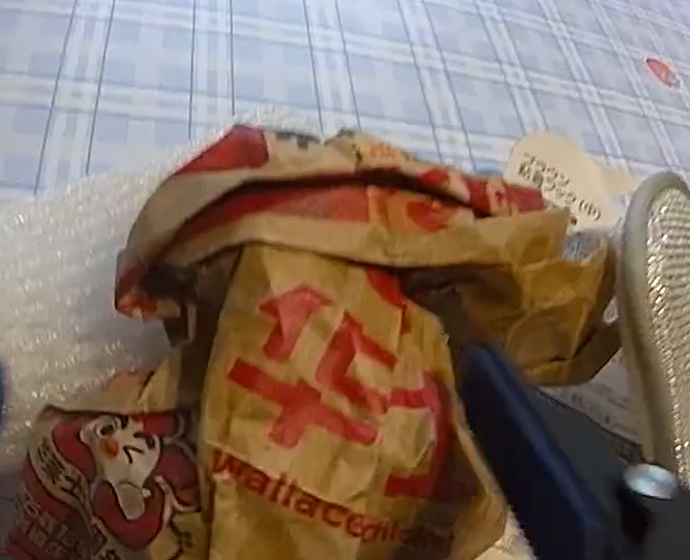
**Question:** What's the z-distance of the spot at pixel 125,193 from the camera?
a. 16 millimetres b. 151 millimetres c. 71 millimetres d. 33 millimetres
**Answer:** b

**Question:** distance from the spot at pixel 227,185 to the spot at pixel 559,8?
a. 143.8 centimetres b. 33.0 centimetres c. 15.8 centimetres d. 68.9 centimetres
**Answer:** b

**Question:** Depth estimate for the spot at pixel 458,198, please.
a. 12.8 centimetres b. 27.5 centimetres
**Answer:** a

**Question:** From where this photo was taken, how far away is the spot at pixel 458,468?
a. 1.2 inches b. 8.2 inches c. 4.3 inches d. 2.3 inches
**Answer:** c

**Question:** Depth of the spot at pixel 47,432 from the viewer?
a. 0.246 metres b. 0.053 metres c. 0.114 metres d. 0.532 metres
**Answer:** c

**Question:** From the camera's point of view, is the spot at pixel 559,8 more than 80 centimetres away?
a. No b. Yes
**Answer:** a

